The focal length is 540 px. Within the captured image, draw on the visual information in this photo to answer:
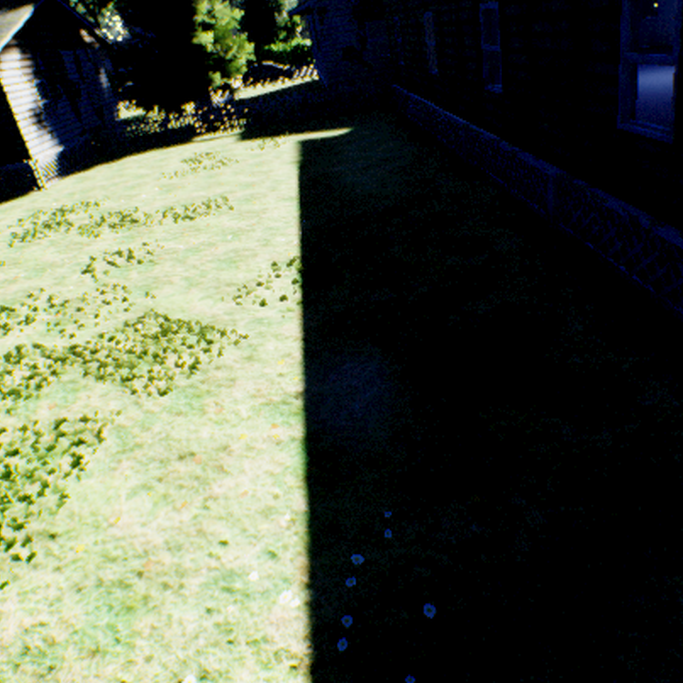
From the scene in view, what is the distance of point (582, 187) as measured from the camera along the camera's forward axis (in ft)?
23.5

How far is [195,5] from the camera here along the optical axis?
2440 centimetres

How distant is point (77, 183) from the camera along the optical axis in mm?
18937

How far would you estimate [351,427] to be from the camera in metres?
5.55

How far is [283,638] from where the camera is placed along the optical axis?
3952 millimetres

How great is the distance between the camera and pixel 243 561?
14.8 feet

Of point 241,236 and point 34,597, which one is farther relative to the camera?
point 241,236

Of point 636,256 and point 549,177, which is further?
point 549,177

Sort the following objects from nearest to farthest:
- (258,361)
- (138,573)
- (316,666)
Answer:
(316,666)
(138,573)
(258,361)

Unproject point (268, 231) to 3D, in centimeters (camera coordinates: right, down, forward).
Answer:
(-149, -235, 1106)

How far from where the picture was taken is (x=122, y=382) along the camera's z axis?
7.00 m

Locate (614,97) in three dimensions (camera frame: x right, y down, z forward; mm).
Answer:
(3278, -2939, 6017)

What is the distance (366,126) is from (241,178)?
660 centimetres

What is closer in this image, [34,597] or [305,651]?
[305,651]

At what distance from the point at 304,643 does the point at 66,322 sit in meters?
6.88

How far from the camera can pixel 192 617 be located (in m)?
4.21

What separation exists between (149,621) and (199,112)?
23952mm

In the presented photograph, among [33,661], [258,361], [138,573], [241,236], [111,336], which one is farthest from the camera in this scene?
[241,236]

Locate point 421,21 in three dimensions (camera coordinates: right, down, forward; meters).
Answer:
(2.30, -9.21, 14.26)

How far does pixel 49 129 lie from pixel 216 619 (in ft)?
68.6

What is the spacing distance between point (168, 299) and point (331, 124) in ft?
49.1

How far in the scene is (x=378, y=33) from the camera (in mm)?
31440

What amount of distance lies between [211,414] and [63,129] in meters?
19.7
